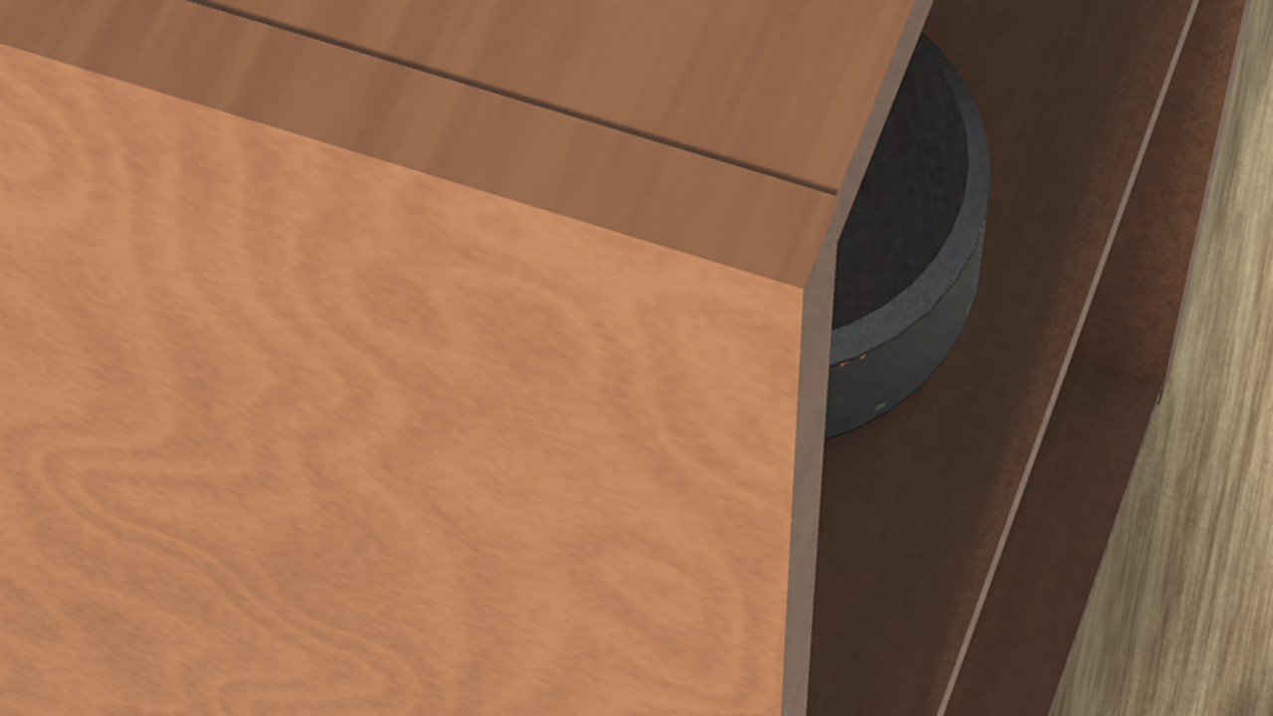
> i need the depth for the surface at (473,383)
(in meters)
0.423
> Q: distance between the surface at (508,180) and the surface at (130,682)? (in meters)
0.163
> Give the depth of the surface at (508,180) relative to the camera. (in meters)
0.389
